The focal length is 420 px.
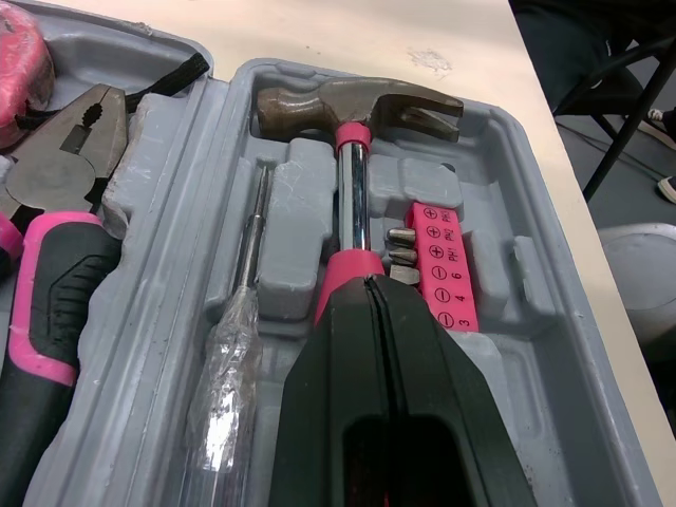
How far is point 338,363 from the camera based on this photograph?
64 mm

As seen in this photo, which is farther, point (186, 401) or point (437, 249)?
point (437, 249)

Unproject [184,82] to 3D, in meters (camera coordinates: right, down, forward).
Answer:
(-0.054, -0.063, 0.150)

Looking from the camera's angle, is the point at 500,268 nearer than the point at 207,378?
No

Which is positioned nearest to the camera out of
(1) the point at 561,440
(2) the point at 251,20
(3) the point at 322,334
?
(3) the point at 322,334

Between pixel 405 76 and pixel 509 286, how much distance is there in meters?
0.127

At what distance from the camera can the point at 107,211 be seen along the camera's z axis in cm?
11.9

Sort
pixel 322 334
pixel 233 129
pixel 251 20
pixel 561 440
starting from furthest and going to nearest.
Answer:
pixel 251 20, pixel 233 129, pixel 561 440, pixel 322 334

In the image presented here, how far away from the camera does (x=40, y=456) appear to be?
0.277 ft

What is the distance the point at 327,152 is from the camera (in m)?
0.148

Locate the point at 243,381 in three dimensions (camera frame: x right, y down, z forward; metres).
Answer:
(-0.021, 0.030, 0.097)

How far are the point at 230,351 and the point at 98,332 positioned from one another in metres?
0.030

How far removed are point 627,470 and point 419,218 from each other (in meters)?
0.086

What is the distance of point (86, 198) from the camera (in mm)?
118

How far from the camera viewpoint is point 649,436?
0.119 meters

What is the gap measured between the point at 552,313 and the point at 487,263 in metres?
0.024

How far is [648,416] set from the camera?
0.403 ft

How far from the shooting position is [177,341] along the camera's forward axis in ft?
0.324

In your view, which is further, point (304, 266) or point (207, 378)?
point (304, 266)

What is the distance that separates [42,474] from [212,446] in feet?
0.105

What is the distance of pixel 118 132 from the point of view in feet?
0.437

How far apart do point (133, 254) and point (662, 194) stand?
4.825 ft

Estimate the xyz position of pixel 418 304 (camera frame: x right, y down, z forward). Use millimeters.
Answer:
(16, 9, 77)
